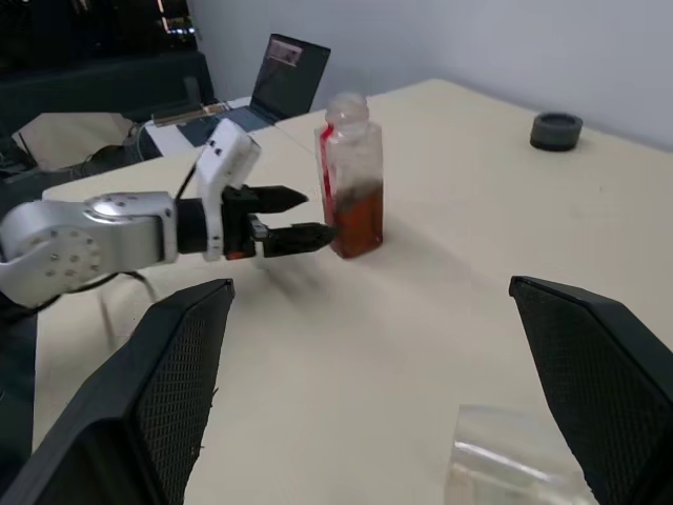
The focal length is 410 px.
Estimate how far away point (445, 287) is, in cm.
37.7
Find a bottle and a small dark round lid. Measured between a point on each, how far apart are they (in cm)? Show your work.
Bottle: at (349, 149), depth ≈ 35.3 cm
Small dark round lid: at (557, 130), depth ≈ 55.1 cm
Gap across the image ≈ 30.1 cm
Depth gap = 55.1 − 35.3 = 19.8 cm
Straight-line distance = √(gap across the image² + depth gap²) = √(30.1² + 19.8²) = 36.0 cm
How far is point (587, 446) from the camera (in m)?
0.072
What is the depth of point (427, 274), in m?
0.394
